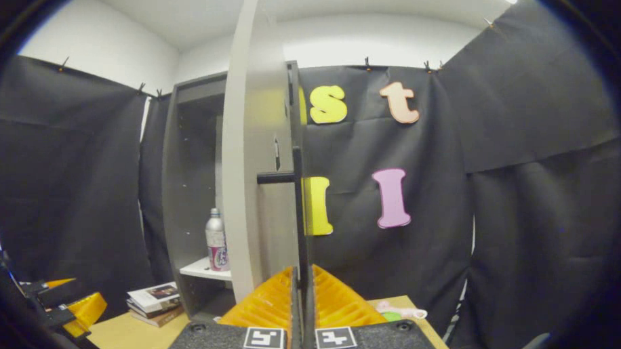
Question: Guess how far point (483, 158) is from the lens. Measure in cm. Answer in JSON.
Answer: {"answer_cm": 76.6}

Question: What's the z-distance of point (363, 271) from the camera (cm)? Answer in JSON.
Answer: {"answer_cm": 78.3}

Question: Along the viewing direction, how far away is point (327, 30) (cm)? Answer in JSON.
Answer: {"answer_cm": 101.9}

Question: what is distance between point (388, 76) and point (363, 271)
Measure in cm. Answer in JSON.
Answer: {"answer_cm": 99.0}

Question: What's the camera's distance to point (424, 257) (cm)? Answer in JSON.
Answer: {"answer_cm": 76.4}

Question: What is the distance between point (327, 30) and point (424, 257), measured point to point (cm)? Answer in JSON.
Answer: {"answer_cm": 142.9}

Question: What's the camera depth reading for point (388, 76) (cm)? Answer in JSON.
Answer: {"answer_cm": 89.4}

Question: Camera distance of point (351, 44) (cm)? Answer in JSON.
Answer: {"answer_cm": 98.2}

